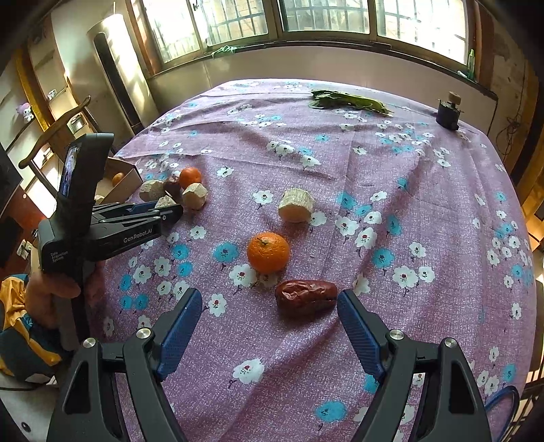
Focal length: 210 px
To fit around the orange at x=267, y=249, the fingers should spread 4 cm.
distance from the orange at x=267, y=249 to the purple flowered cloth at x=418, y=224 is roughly 17 cm
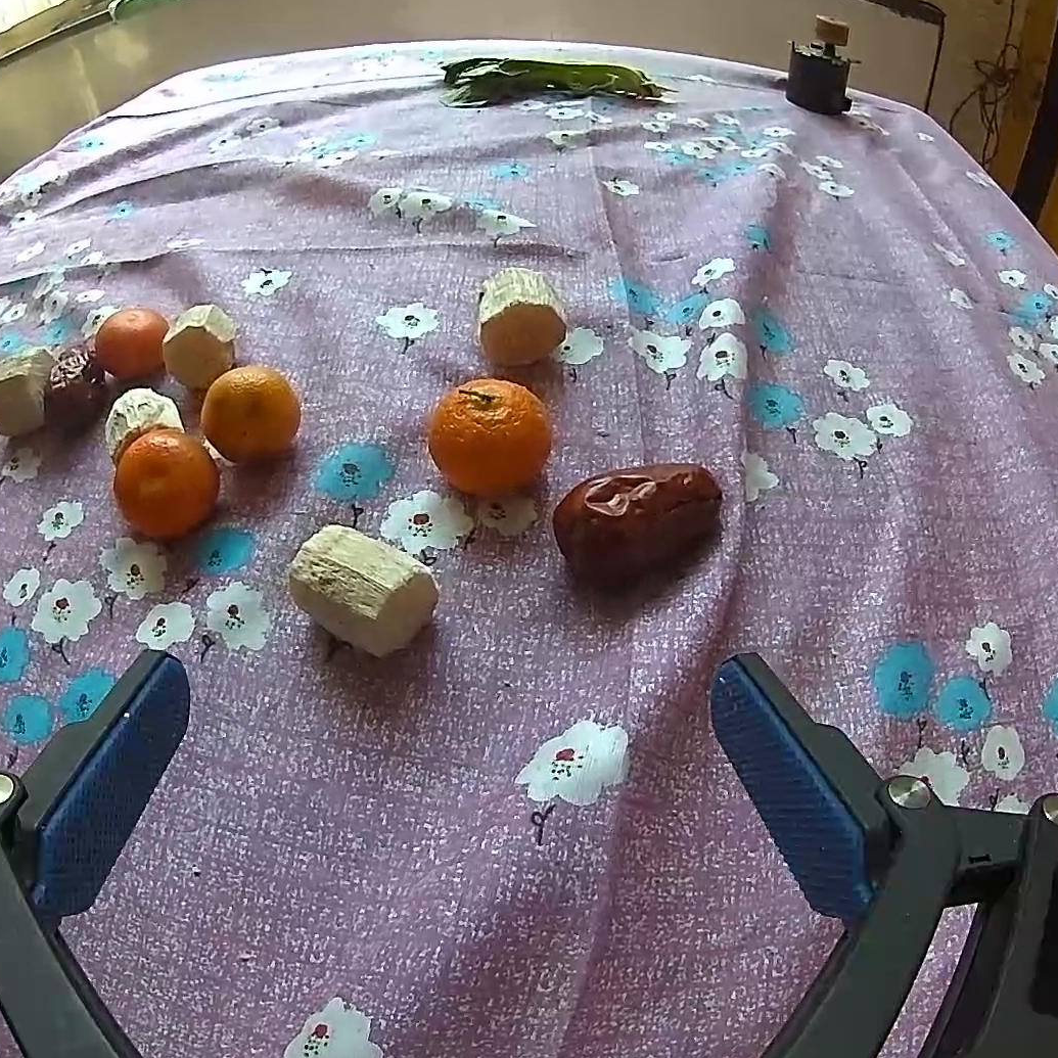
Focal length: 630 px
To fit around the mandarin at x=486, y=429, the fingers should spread 4 cm.
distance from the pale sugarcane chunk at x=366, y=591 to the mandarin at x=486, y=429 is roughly 6 cm
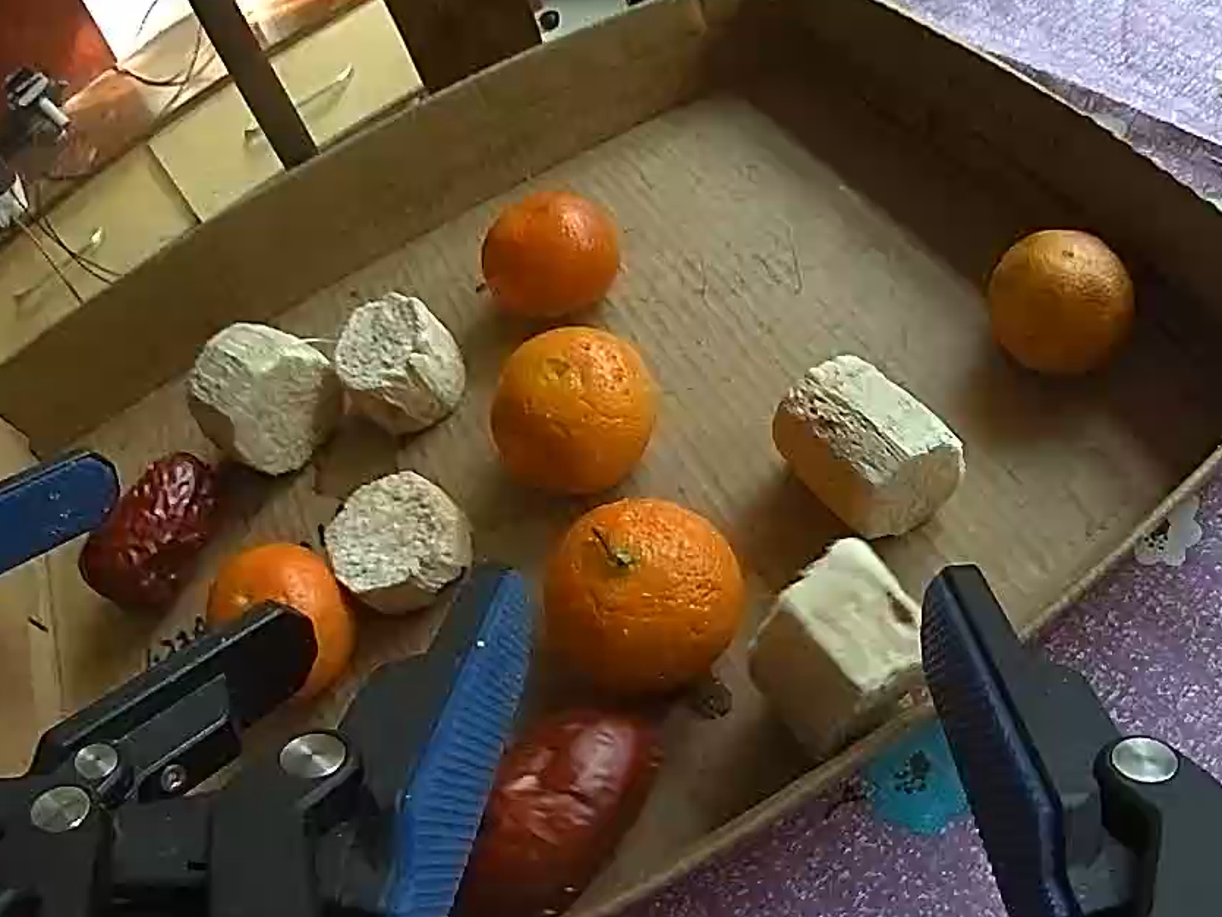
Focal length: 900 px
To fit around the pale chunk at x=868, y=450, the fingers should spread 4 cm.
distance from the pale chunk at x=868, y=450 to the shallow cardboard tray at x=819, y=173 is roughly 11 cm
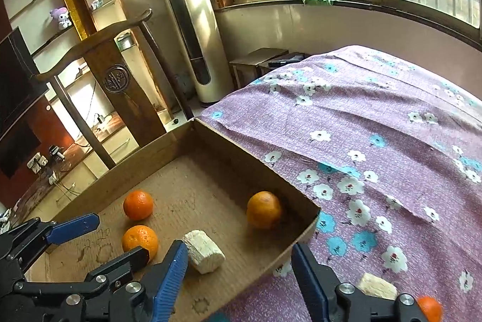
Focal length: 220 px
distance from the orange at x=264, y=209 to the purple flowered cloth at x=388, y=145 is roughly 19 cm
